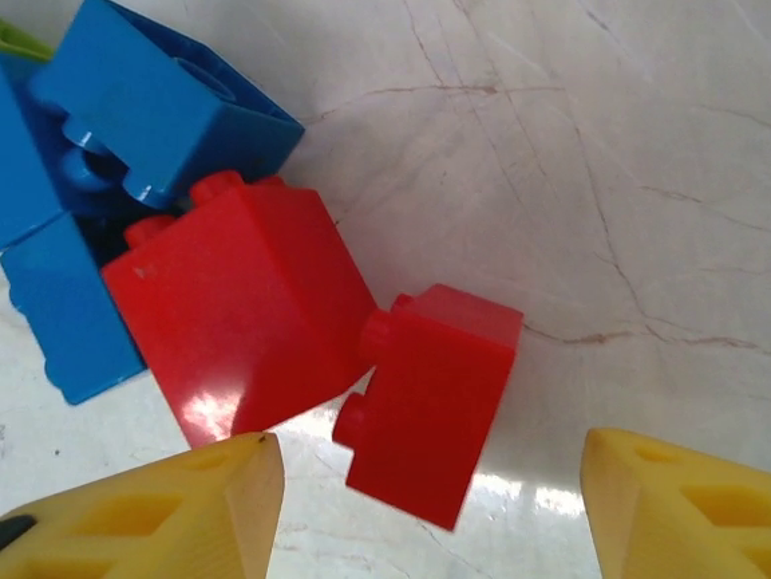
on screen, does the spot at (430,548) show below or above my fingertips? The spot at (430,548) appears below the fingertips in the image.
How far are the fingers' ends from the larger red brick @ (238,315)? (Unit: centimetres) The distance from the fingertips to the larger red brick @ (238,315) is 4.1 centimetres.
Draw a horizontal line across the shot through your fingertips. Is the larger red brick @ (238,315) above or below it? In the shot, the larger red brick @ (238,315) is above the fingertips.
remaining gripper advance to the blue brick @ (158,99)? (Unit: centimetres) For the fingertips to be even with the blue brick @ (158,99), the arm must advance 2.1 centimetres.
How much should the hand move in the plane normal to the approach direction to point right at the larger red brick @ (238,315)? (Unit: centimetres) To line the gripper up with the larger red brick @ (238,315) in its own frame, it should move 3.2 centimetres to the left and 2.6 centimetres up.
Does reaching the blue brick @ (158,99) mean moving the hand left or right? In this image, the blue brick @ (158,99) sits on the gripper's left.
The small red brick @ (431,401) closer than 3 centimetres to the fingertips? Yep.
